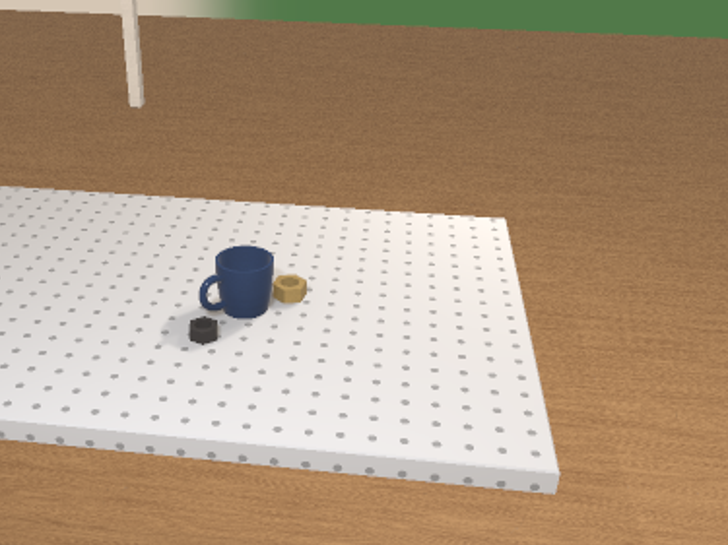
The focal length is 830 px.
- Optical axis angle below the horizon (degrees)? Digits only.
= 28
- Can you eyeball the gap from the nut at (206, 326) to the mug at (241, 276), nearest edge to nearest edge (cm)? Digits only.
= 1.0
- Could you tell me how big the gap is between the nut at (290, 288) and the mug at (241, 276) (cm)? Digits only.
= 1.0
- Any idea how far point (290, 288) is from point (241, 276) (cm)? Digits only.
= 8.8
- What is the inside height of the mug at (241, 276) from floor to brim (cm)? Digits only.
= 6.7
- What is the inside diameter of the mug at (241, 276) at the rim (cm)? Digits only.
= 6.4
